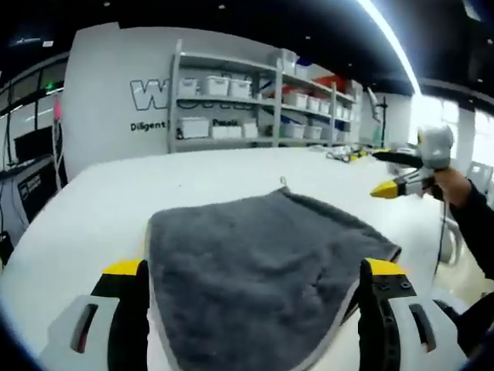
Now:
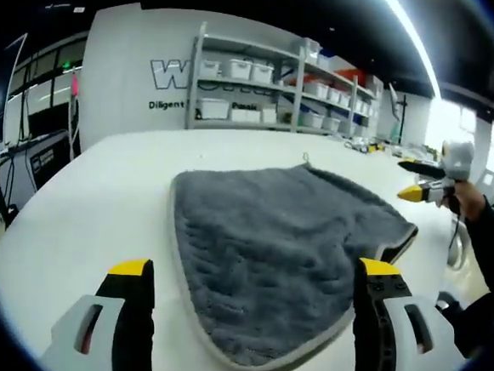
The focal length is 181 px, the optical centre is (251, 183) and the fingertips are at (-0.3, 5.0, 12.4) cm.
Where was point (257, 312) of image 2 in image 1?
[230, 355]
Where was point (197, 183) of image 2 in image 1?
[172, 223]
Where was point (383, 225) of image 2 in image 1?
[363, 252]
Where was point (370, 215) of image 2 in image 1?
[348, 243]
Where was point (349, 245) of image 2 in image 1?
[321, 283]
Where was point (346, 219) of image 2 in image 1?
[321, 254]
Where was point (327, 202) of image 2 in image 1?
[303, 233]
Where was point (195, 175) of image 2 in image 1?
[171, 214]
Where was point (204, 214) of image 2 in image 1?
[179, 260]
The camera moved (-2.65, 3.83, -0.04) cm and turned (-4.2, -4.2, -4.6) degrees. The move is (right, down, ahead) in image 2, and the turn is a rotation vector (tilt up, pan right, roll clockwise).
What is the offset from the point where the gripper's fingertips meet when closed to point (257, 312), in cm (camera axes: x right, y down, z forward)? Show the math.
Same point in image 1: (230, 355)
Lens distortion: too large to triangulate
Depth by eye ≈ 11.0 cm
Right of the camera ≈ 0.4 cm
Down from the camera ≈ 9.6 cm
From the fingertips = (right, down, depth) - fingertips = (0.4, 9.6, 11.0) - (-0.3, 5.0, 12.4) = (0.7, 4.6, -1.4) cm
Between the fingers? no
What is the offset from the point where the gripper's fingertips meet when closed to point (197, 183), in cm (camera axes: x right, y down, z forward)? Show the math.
Same point in image 1: (172, 223)
Lens distortion: too large to triangulate
Depth by eye ≈ 29.8 cm
Right of the camera ≈ -9.2 cm
Down from the camera ≈ 0.0 cm
From the fingertips = (right, down, depth) - fingertips = (-9.2, 0.0, 29.8) - (-0.3, 5.0, 12.4) = (-8.9, -5.0, 17.4) cm
Between the fingers? no
